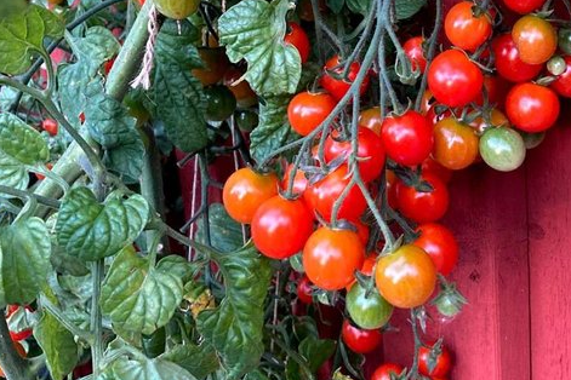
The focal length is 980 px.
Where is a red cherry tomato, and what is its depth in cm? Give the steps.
Location: (281, 226)
Endpoints: (263, 254), (300, 199)
Apparent size = √((300 − 263)² + (254 − 199)²) = 66 px
Actual size ≈ 2.5 cm
Distance = focal length × actual size ÷ apparent size = 980 × 2.5 ÷ 66 = 37.1 cm
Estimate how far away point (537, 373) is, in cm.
50.7
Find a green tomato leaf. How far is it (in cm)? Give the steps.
Location: (240, 310)
Endpoints: (230, 369), (250, 247)
Apparent size = √((250 − 230)² + (369 − 247)²) = 124 px
Actual size ≈ 5.2 cm
Distance = focal length × actual size ÷ apparent size = 980 × 5.2 ÷ 124 = 41.1 cm
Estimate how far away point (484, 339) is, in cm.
49.5
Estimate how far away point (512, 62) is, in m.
0.385
